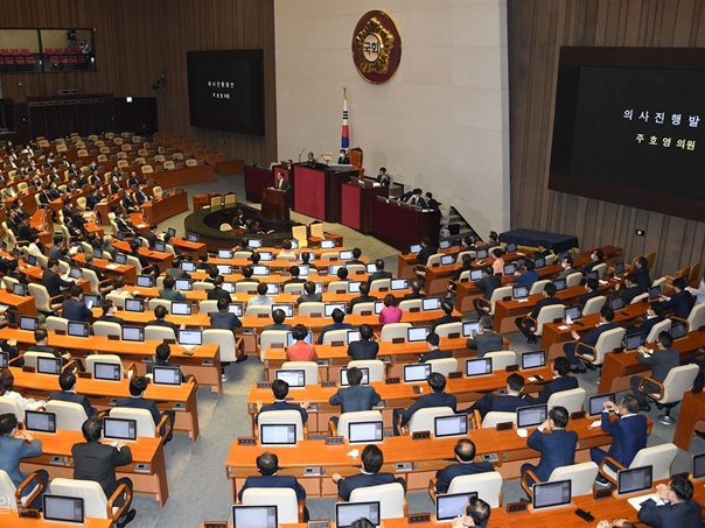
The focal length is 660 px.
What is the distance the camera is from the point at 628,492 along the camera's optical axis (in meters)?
6.33

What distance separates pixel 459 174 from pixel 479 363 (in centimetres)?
1058

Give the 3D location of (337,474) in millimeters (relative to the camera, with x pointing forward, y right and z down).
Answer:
(6581, -146, 2115)

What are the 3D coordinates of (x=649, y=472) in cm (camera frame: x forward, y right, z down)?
(634, 285, 201)

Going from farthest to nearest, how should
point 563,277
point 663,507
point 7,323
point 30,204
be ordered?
1. point 30,204
2. point 563,277
3. point 7,323
4. point 663,507

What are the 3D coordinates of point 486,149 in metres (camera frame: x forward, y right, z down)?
(17.54, 3.56, -3.04)

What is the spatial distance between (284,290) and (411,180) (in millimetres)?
9034

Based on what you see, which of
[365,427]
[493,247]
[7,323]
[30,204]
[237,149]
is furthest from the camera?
[237,149]

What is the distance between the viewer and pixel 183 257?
1509cm

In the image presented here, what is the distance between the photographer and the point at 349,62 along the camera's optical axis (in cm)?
2156

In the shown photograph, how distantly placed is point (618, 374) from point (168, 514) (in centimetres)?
635

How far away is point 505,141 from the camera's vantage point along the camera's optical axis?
17059mm

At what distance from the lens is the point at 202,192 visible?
983 inches

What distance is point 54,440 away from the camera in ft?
23.7

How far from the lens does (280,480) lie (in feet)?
20.5

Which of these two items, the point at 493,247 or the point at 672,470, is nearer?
the point at 672,470

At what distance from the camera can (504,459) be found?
7.34 metres

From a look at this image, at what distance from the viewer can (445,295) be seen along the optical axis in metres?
14.4

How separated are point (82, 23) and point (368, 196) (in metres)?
19.9

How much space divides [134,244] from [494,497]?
11.2m

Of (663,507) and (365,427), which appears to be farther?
(365,427)

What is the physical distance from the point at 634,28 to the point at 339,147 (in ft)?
35.6

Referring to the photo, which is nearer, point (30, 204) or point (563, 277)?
point (563, 277)
